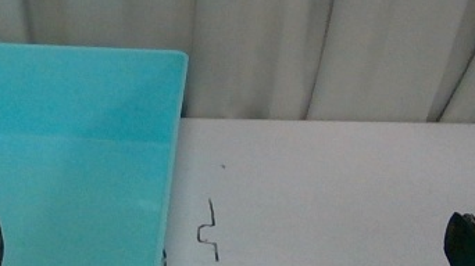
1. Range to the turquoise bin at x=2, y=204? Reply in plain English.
The camera sees the turquoise bin at x=2, y=204 at a depth of 47.4 cm.
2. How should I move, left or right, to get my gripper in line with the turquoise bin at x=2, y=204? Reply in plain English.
Relative to the end effector, the turquoise bin at x=2, y=204 falls on the left.
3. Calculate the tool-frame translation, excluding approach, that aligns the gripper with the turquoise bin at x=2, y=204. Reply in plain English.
To center the turquoise bin at x=2, y=204 on the tool axis, the gripper moves 14.9 cm left and 24.3 cm down.
